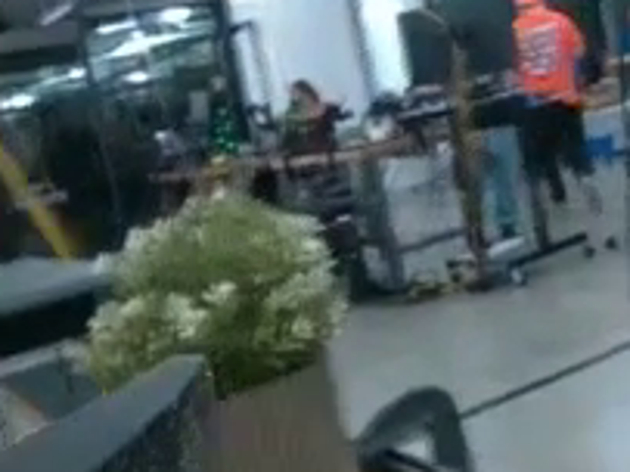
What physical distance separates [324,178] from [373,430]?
14.840 feet

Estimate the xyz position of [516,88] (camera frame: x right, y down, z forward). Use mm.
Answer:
(1011, -734, 4903)

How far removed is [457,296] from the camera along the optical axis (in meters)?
5.22

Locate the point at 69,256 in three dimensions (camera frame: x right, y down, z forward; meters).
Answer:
(-0.326, 0.027, 1.413)

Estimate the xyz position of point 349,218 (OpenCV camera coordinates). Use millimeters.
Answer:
(194, -90, 5266)

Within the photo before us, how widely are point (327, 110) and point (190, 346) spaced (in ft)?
15.28

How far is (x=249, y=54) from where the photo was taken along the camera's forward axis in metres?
5.25

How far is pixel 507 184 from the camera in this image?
5.04 m

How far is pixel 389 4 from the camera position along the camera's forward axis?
16.931ft

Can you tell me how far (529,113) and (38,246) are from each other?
12.441 ft

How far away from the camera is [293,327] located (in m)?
0.65

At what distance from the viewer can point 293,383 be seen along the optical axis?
2.153 feet

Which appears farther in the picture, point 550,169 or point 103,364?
point 550,169

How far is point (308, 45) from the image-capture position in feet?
17.12

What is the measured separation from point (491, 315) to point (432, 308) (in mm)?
394

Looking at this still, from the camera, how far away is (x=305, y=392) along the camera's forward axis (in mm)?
662

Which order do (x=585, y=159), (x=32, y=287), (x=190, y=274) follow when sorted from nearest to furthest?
(x=190, y=274) → (x=32, y=287) → (x=585, y=159)

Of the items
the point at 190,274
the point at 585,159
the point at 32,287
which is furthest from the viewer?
the point at 585,159

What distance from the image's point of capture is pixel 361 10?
17.017 feet

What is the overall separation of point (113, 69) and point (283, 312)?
4.84m

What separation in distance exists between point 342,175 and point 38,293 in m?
4.16
